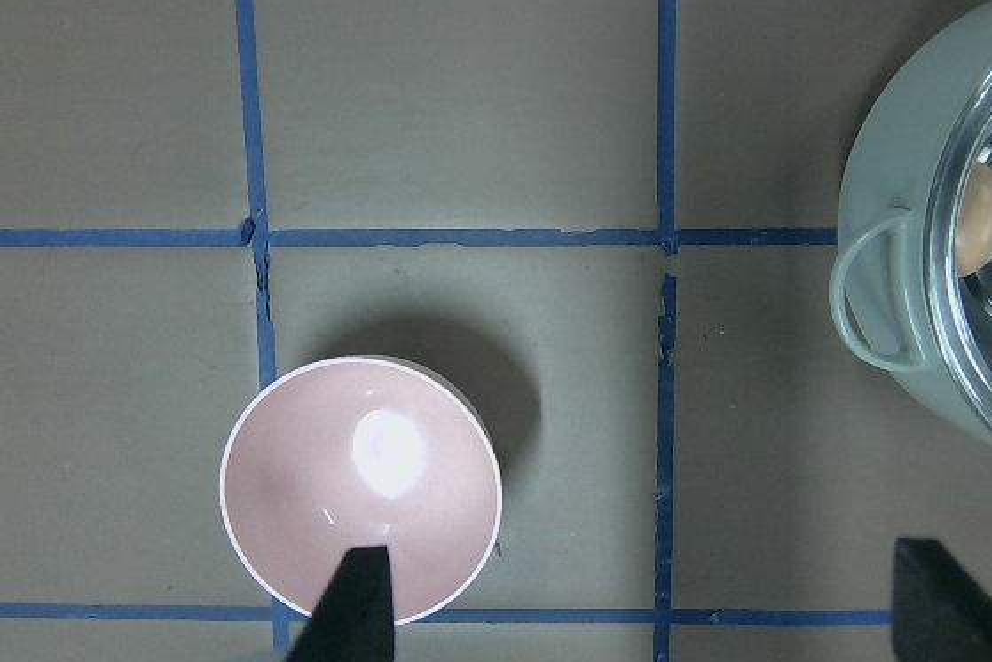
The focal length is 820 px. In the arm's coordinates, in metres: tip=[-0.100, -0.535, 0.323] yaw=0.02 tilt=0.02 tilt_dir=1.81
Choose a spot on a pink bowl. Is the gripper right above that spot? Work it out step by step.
Pink bowl: pixel (357, 451)
Going straight down, the gripper lands at: (600, 314)
Offset right in the picture ~ -0.147 m
Offset up in the picture ~ -0.080 m
Picture right, in the arm's axes = (cos(yaw), sin(yaw)) = (cos(0.02), sin(0.02)) = (1.000, 0.020)
Picture up, in the arm's axes = (-sin(yaw), cos(yaw)) = (-0.020, 1.000)
Move = offset right * picture right + offset up * picture up = -0.147 * (1.000, 0.020) + (-0.080) * (-0.020, 1.000) = (-0.145, -0.083) m
Target = tip + move = (-0.100, -0.535) + (-0.145, -0.083) = (-0.245, -0.618) m
Distance to move = sqrt((-0.145)**2 + (-0.083)**2) = 0.167 m
Lined up (within 0.02 m)? 0.167 >= 0.02, so no
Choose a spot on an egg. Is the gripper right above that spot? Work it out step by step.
Egg: pixel (984, 220)
Going straight down, the gripper lands at: (600, 314)
Offset right in the picture ~ 0.188 m
Offset up in the picture ~ 0.054 m
Picture right, in the arm's axes = (cos(yaw), sin(yaw)) = (cos(0.02), sin(0.02)) = (1.000, 0.020)
Picture up, in the arm's axes = (-sin(yaw), cos(yaw)) = (-0.020, 1.000)
Move = offset right * picture right + offset up * picture up = 0.188 * (1.000, 0.020) + 0.054 * (-0.020, 1.000) = (0.187, 0.058) m
Target = tip + move = (-0.100, -0.535) + (0.187, 0.058) = (0.087, -0.477) m
Distance to move = sqrt(0.187**2 + 0.058**2) = 0.196 m
Lined up (within 0.02 m)? 0.196 >= 0.02, so no
